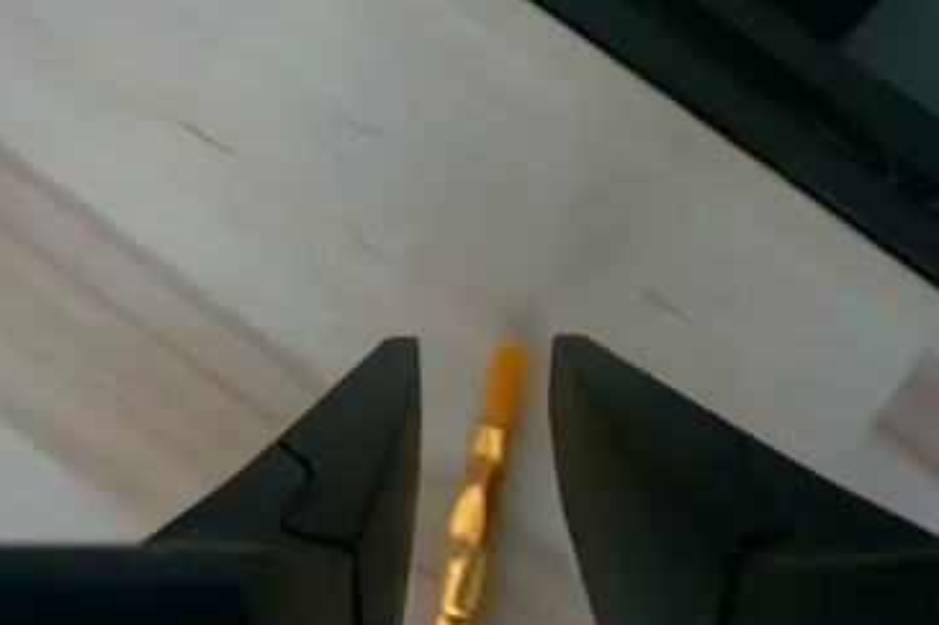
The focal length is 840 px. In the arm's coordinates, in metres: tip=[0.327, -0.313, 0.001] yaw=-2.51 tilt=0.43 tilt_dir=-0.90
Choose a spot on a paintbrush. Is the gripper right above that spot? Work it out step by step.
Paintbrush: at (477, 497)
Spot straight below the gripper: (483, 360)
Error right in the picture ~ -0.001 m
Error up in the picture ~ -0.019 m
Picture right, in the arm's axes = (cos(yaw), sin(yaw)) = (cos(-2.51), sin(-2.51)) = (-0.807, -0.590)
Picture up, in the arm's axes = (-sin(yaw), cos(yaw)) = (0.590, -0.807)
Move = error right * picture right + error up * picture up = -0.001 * (-0.807, -0.590) + (-0.019) * (0.590, -0.807) = (-0.010, 0.016) m
Target = tip + move = (0.327, -0.313) + (-0.010, 0.016) = (0.317, -0.297) m
Length of the move = sqrt((-0.010)**2 + 0.016**2) = 0.019 m
Lined up (within 0.02 m)? 0.019 < 0.02, so yes
